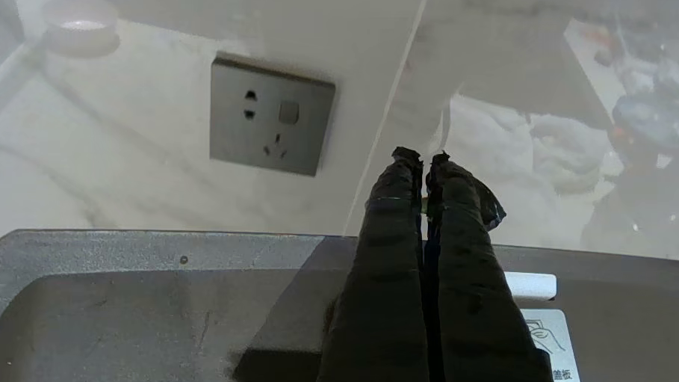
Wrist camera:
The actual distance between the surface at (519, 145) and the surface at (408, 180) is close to 10 inches.
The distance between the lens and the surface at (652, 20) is 11 inches.
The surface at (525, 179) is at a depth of 15 inches.
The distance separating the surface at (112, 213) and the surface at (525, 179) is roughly 13 inches.
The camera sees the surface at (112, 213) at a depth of 15 inches.
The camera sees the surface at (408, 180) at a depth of 5 inches.
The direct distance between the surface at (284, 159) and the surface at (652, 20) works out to 10 inches.
